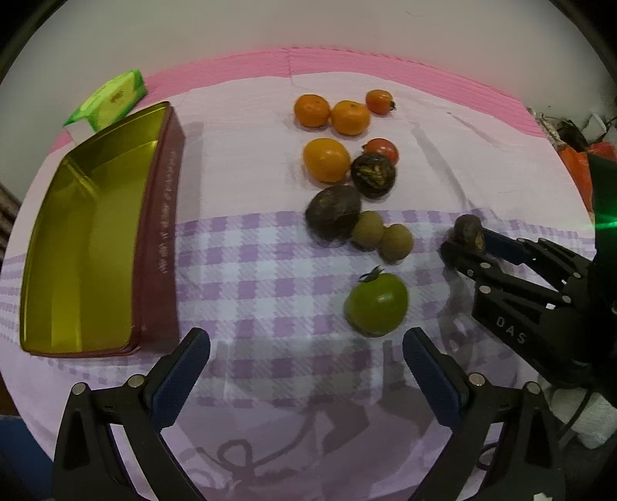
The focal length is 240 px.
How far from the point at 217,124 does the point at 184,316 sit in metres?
0.20

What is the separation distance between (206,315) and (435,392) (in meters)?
0.14

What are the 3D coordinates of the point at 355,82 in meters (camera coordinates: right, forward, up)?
(0.067, 0.254, 0.247)

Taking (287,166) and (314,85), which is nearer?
(287,166)

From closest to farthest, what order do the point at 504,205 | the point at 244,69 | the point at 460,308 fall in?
the point at 460,308, the point at 504,205, the point at 244,69

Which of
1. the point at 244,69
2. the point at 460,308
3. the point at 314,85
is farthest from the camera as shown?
the point at 244,69

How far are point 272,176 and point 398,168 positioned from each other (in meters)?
0.12

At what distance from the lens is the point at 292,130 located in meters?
0.21

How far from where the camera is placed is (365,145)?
18.2 centimetres

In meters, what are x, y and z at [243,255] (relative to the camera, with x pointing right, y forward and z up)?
(-0.044, 0.162, 0.004)

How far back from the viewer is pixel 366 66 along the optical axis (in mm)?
290

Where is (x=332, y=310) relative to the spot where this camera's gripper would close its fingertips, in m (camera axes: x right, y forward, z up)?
(0.017, 0.020, 0.004)

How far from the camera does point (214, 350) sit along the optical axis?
137 millimetres

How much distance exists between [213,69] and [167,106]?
0.687ft

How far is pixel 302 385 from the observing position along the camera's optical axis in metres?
0.13

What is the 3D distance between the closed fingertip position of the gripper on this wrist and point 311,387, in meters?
0.04

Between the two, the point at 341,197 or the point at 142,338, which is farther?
the point at 341,197

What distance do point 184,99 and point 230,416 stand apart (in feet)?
1.22

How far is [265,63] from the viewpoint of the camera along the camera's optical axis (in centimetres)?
28.4

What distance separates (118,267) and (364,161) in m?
0.22

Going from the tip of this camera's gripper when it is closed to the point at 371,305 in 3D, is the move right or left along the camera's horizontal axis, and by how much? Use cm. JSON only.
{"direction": "right", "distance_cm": 3.5}

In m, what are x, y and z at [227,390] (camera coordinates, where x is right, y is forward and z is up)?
(-0.050, 0.128, -0.081)

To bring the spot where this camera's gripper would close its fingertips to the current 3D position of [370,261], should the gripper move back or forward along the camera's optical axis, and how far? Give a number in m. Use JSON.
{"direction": "forward", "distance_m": 0.034}

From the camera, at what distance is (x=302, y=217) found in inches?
6.89

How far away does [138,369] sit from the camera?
0.13m

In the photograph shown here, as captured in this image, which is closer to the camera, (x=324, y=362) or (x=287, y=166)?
(x=324, y=362)

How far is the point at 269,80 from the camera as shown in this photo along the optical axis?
0.843 ft
